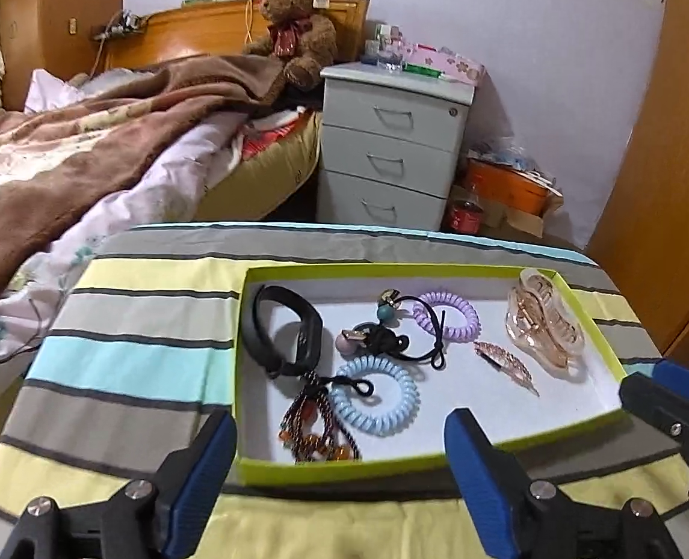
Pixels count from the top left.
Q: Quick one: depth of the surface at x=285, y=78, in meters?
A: 0.983 m
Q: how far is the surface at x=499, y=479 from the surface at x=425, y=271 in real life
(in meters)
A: 0.225 m
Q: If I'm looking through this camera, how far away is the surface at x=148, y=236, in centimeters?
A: 34.5 cm
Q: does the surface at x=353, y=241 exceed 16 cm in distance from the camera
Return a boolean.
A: true
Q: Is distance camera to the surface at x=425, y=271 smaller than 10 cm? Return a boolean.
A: false
